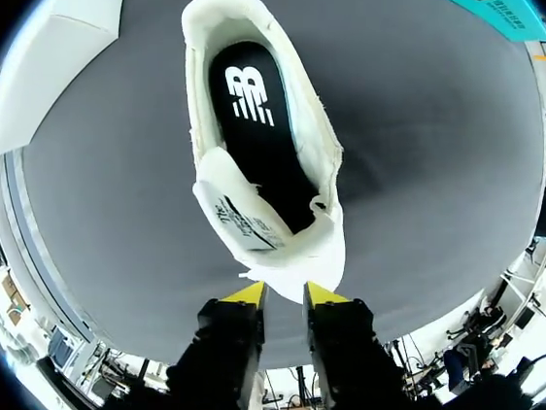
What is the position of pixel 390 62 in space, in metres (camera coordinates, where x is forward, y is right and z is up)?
(0.159, 0.128, 0.161)

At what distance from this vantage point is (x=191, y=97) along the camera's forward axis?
0.365 ft

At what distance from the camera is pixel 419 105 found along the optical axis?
6.85 inches

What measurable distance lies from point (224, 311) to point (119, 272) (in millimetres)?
318

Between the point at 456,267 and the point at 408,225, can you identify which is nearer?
the point at 408,225

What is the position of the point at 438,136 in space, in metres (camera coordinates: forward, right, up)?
(0.185, 0.208, 0.089)

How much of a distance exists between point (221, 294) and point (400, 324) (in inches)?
14.13

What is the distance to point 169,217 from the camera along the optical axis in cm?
22.9

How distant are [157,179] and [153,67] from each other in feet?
0.444

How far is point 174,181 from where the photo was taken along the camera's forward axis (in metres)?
0.213

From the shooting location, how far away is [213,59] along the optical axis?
133 millimetres

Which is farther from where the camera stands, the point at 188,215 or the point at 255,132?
the point at 188,215

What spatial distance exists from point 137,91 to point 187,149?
4.15 inches

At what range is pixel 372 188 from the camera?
21.2cm

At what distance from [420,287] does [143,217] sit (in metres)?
0.450

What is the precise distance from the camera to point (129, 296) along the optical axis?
0.954ft

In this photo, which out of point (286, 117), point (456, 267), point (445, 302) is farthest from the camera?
point (445, 302)

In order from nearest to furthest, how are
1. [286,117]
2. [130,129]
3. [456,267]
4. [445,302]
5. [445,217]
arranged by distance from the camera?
[286,117]
[130,129]
[445,217]
[456,267]
[445,302]

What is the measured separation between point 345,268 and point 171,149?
25.9 cm

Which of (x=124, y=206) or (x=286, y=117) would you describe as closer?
(x=286, y=117)

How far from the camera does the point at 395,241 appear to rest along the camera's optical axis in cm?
23.6

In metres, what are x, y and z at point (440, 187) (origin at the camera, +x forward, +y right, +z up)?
(0.209, 0.227, 0.024)

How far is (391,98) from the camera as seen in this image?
0.574 ft
